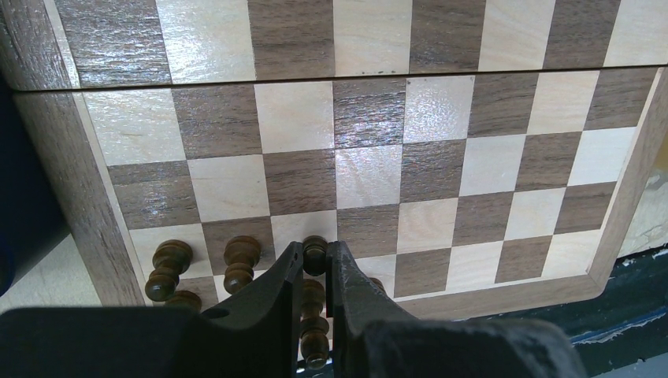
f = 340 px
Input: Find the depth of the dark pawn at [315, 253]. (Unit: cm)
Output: 14 centimetres
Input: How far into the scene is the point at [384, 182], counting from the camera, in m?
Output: 0.16 metres
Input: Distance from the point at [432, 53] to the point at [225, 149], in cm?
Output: 9 centimetres
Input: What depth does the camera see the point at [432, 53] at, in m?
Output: 0.14 metres
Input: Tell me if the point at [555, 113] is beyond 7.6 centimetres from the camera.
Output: yep
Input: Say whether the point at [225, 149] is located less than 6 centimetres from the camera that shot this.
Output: nope
